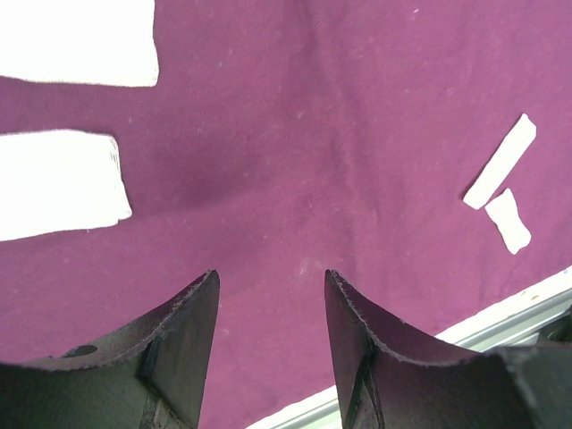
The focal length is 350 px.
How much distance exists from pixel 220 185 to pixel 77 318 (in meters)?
0.112

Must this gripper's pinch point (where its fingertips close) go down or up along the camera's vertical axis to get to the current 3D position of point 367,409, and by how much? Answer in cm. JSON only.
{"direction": "down", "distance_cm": 1.7}

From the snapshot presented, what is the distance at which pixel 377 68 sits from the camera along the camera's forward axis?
18.6 centimetres

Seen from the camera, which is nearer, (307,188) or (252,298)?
(307,188)

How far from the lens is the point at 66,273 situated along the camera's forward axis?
18.0 centimetres

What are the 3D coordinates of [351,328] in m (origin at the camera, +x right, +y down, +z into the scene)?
(0.016, 0.029, 0.090)

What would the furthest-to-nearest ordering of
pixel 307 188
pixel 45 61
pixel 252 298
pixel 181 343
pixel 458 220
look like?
pixel 458 220
pixel 252 298
pixel 307 188
pixel 45 61
pixel 181 343

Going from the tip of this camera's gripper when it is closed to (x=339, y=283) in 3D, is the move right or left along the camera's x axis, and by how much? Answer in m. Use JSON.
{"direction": "right", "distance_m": 0.025}

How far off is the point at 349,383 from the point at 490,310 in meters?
0.322

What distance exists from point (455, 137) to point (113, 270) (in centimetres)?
22.3

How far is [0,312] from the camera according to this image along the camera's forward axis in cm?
17.8

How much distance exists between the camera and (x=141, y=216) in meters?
0.180

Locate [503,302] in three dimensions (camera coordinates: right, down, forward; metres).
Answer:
(0.216, 0.087, 0.352)

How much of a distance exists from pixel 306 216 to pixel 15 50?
15.5cm

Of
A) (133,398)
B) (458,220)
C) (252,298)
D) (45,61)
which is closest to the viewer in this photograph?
(133,398)

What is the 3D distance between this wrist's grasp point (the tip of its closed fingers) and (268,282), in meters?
0.083

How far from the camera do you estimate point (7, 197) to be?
15.4cm

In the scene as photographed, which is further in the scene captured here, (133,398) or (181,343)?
(181,343)

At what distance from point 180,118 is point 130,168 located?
0.112ft

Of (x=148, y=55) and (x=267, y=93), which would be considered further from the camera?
(x=267, y=93)

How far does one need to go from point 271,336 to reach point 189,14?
206 millimetres

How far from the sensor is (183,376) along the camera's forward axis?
0.093 m

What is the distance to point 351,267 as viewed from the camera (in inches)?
9.78

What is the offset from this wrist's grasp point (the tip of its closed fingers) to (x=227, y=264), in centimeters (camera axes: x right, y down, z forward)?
(-3.1, 0.4, 6.4)

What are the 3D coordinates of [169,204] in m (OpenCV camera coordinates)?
(-0.064, -0.007, 0.182)

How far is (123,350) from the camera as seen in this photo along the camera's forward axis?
0.232ft

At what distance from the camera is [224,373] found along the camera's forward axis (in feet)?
0.839
